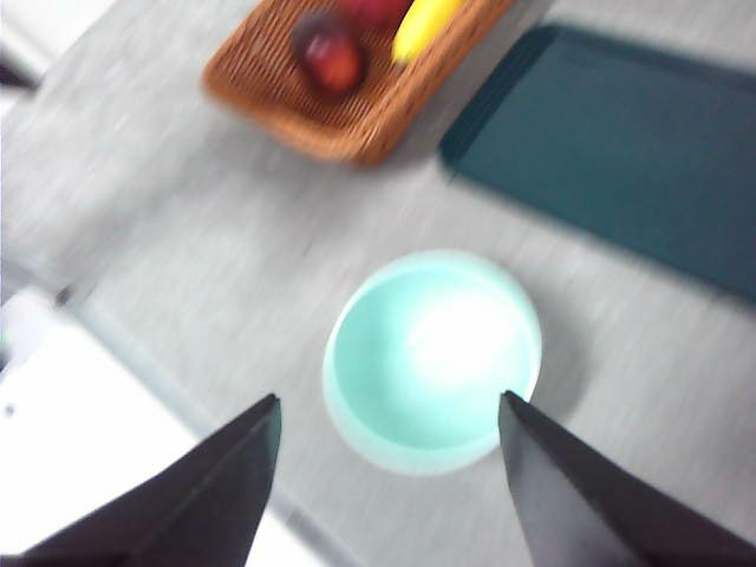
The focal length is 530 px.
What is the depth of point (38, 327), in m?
0.473
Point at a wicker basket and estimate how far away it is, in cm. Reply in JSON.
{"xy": [253, 73], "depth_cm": 47.4}
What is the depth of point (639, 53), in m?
0.392
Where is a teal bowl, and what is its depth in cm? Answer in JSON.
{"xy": [437, 336], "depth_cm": 35.2}
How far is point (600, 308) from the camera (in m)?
0.327
